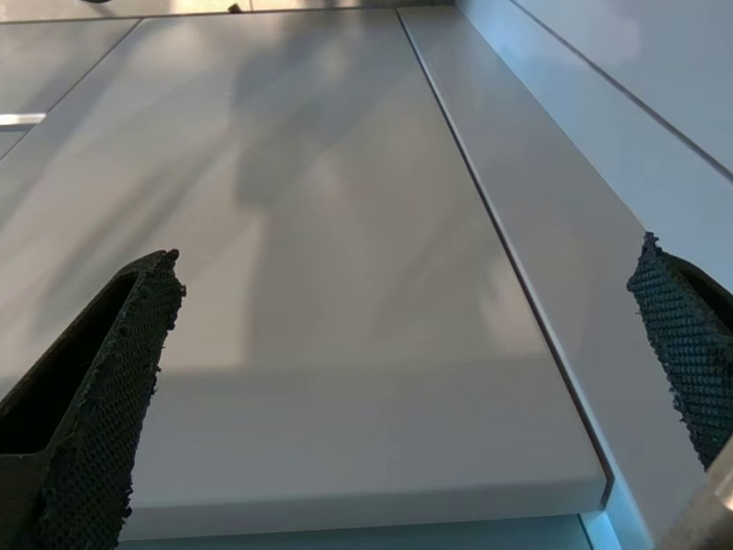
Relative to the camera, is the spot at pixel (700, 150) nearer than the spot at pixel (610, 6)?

Yep.

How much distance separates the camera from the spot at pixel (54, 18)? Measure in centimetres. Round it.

~76 cm.

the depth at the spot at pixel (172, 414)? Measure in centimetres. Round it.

~22 cm.

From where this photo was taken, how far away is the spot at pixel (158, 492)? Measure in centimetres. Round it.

~19 cm.

